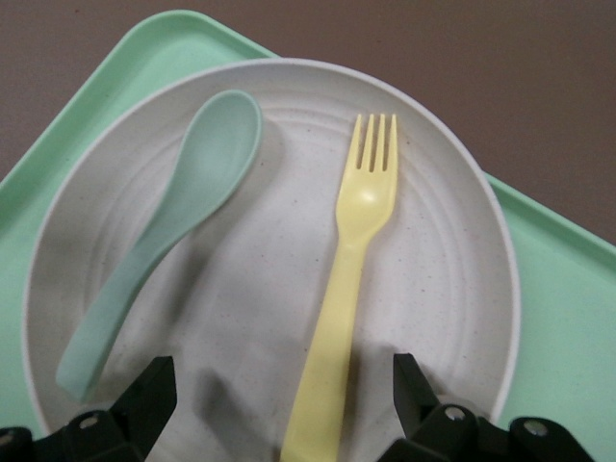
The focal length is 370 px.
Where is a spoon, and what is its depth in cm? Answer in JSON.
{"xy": [221, 140], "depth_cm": 17.3}
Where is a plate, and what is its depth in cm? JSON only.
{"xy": [229, 303], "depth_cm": 16.7}
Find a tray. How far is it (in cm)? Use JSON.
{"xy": [565, 372], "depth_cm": 14.7}
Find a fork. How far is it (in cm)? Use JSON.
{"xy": [367, 196], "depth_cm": 16.2}
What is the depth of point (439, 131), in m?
0.148
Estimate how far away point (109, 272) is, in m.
0.174
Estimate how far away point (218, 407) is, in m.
0.159
